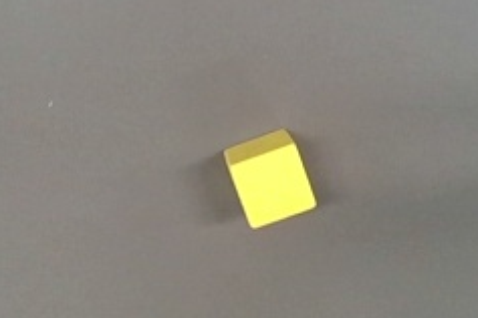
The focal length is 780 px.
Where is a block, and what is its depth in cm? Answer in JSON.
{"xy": [271, 180], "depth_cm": 54.7}
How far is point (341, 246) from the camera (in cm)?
60.0
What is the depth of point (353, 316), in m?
0.609
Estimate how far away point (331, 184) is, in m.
0.591
